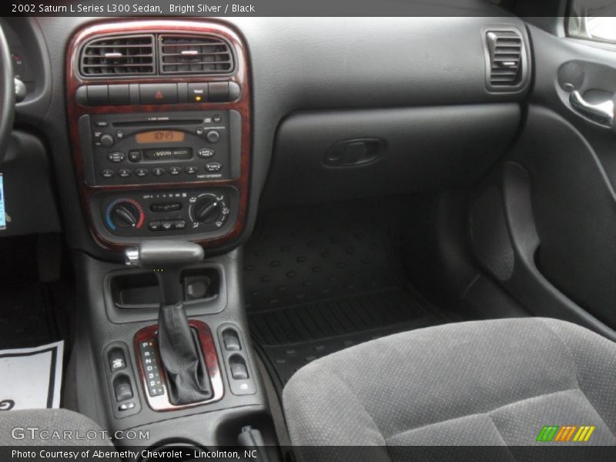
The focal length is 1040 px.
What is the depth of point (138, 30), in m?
1.228
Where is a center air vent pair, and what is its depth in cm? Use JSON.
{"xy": [155, 55], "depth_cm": 124.2}
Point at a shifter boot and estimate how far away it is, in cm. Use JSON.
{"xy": [182, 358], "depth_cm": 129.5}
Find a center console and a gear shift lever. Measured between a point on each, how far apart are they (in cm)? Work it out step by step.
Center console: at (155, 201), depth ≈ 132.3 cm
Gear shift lever: at (175, 319), depth ≈ 129.1 cm
Offset in the image plane ≈ 14.9 cm
Depth offset = 132.3 - 129.1 = 3.2 cm
Total distance = √(offset in the image plane² + depth offset²) = √(14.9² + 3.2²) = 15.2 cm
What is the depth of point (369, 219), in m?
1.774
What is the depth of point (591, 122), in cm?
137.5
